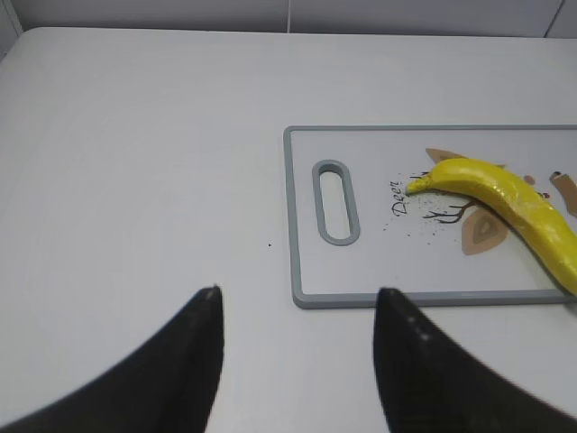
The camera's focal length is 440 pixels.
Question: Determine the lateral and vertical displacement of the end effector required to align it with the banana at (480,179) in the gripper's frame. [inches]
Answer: Right 7.0 inches, then down 2.2 inches

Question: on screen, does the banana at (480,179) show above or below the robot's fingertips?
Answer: Above

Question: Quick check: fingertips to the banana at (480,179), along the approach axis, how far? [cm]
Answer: 31.0 centimeters

